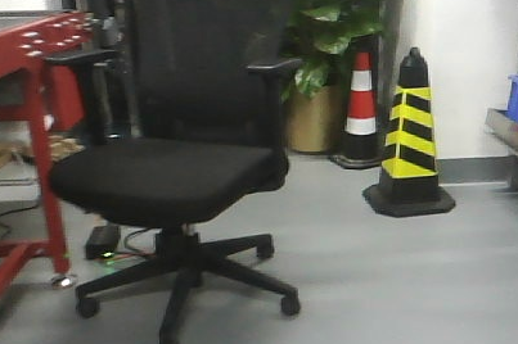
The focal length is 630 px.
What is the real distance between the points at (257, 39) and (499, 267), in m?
1.06
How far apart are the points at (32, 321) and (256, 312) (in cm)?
66.4
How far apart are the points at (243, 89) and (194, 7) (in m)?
0.31
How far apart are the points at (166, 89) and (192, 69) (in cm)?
10.1
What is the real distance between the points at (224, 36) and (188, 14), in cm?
14.8
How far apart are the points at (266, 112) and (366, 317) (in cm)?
65.4
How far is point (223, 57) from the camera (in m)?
1.86
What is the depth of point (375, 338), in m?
1.71
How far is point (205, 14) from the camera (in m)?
1.88
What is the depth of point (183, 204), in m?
1.50
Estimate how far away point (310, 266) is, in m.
2.05
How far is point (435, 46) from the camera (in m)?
2.56
